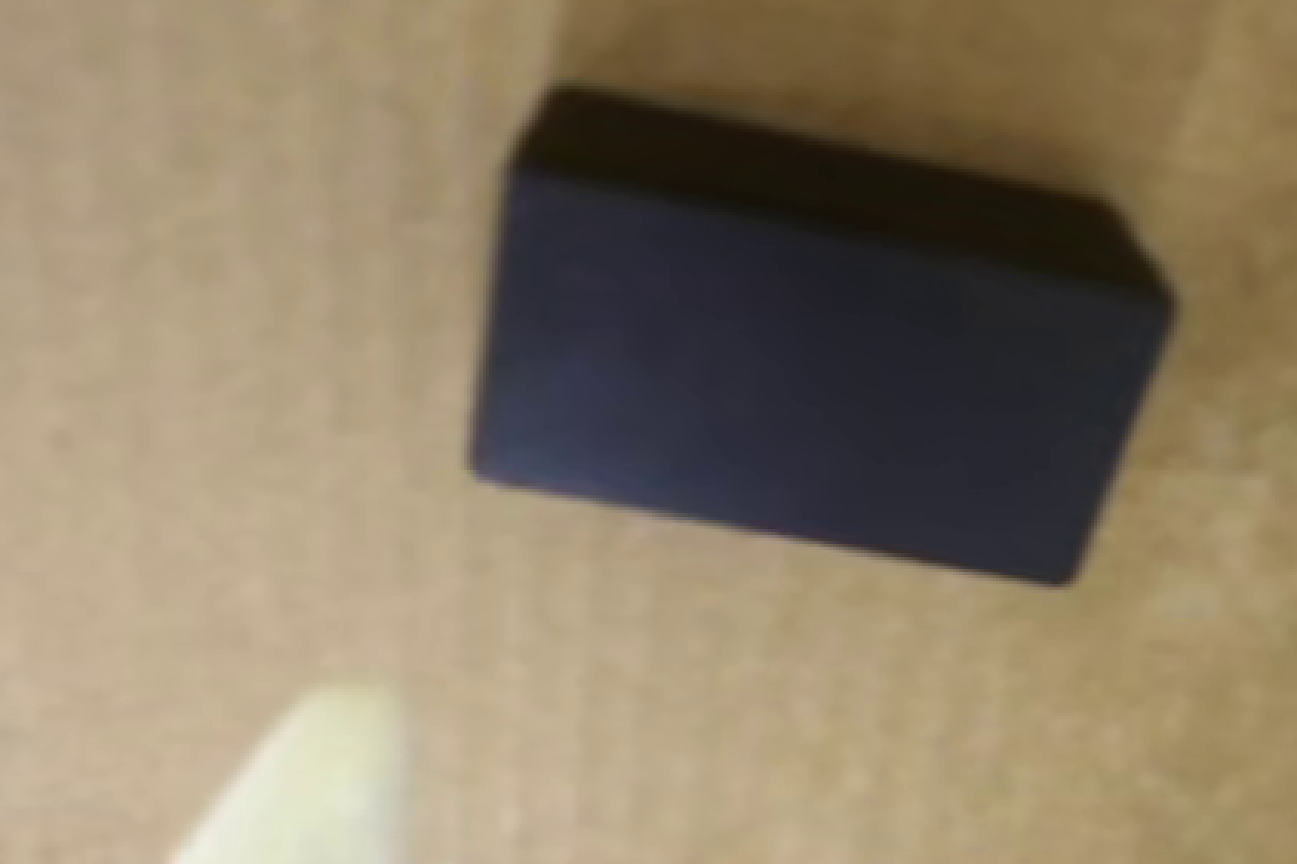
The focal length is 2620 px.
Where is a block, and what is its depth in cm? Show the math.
Position in the image: (816, 336)
Endpoints: (496, 277), (1141, 402)
Size in pixels = sqrt((1141 - 496)^2 + (402 - 277)^2) = 657 px
Actual size ≈ 3.4 cm
Depth = focal length * actual size / size in pixels = 2620 * 3.4 / 657 = 13.6 cm
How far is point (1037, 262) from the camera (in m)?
0.133
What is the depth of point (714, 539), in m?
0.164
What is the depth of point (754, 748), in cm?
17.6
